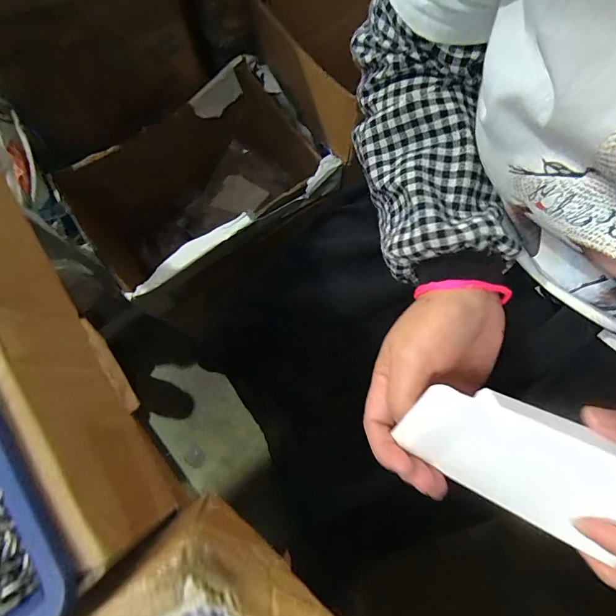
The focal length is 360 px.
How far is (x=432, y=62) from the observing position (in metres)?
0.231

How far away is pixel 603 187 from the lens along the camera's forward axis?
0.161 metres

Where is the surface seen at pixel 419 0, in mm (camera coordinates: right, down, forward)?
(62, -172, 204)

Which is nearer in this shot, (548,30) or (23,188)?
(548,30)

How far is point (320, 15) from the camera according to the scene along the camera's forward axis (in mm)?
697

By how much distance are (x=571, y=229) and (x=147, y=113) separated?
0.763 m

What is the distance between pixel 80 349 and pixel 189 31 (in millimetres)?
653

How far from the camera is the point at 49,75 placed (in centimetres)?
54.2

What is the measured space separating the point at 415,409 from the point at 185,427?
30.73 inches

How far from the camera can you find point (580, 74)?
137 mm

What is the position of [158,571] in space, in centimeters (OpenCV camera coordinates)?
(-4.5, 7.9, 10.9)

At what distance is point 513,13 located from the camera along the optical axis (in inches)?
7.09

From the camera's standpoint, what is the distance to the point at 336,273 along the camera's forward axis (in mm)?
387

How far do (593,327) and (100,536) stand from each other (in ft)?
0.991

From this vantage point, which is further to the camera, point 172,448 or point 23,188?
point 172,448

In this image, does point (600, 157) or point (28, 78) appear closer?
point (600, 157)

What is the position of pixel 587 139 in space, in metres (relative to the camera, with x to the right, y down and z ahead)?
(0.110, -0.067, 0.144)

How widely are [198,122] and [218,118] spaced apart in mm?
45

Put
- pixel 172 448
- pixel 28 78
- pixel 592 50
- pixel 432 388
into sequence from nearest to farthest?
pixel 592 50, pixel 432 388, pixel 28 78, pixel 172 448

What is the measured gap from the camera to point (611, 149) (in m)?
0.140

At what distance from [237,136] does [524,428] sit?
809 mm

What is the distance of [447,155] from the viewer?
230 mm

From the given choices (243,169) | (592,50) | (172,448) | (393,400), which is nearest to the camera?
(592,50)
